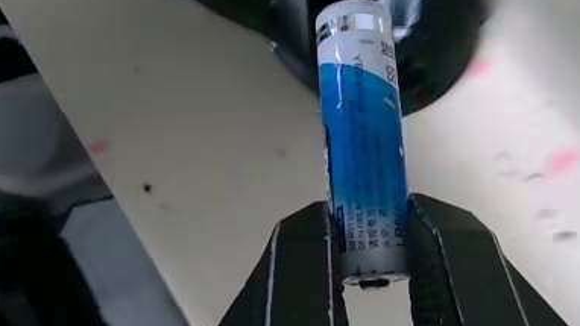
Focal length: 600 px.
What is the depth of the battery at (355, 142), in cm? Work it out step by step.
True span ≈ 1.3 cm
Edge pixels: (326, 145), (403, 138)
Apparent span = √((403 − 326)² + (145 − 138)²) = 77 px
Distance from the camera = focal length × true span ÷ apparent span = 600 × 1.3 ÷ 77 = 10.1 cm
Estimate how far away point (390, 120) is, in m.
0.10
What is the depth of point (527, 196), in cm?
16.4
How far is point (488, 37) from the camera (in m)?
0.17
